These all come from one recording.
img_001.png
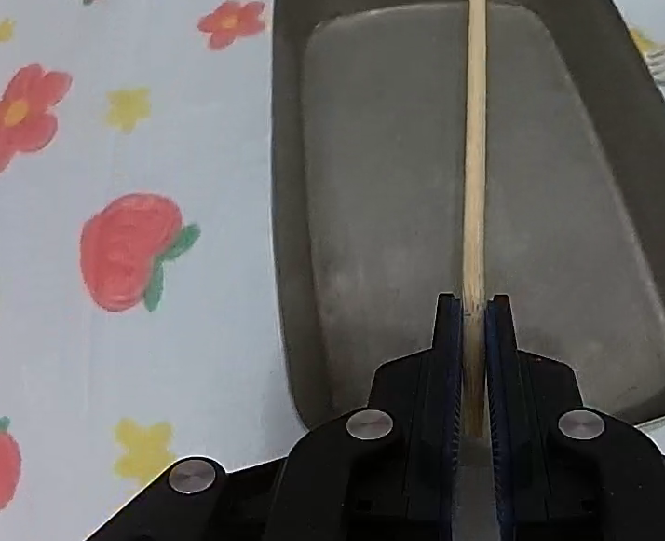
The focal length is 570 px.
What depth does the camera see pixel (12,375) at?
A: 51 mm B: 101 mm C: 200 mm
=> C: 200 mm
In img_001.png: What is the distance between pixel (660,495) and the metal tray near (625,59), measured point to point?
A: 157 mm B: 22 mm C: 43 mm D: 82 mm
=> A: 157 mm
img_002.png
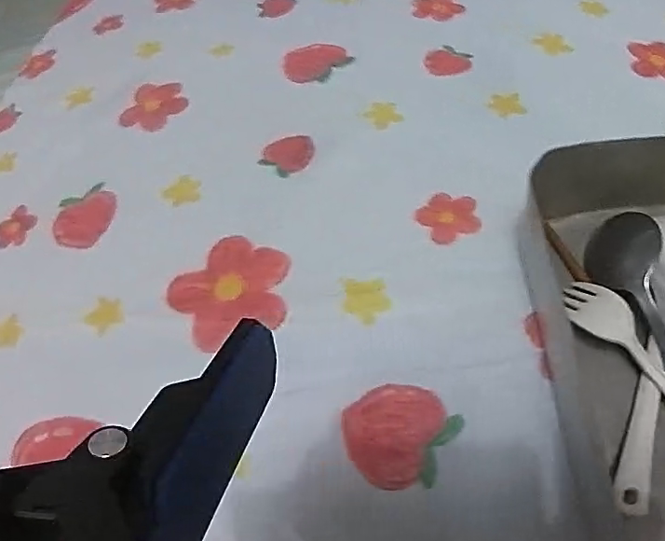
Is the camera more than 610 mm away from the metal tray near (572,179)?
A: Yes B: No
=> B: No
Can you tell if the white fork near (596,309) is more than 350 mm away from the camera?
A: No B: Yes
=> A: No
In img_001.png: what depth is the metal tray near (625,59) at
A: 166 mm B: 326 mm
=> A: 166 mm
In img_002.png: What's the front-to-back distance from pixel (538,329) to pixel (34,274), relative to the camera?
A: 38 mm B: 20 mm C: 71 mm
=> C: 71 mm
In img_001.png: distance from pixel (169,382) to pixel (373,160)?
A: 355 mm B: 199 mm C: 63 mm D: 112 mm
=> D: 112 mm
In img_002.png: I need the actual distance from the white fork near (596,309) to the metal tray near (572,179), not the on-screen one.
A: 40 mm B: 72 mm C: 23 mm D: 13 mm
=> B: 72 mm
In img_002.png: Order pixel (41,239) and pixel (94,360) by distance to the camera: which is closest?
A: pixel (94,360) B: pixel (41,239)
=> A: pixel (94,360)
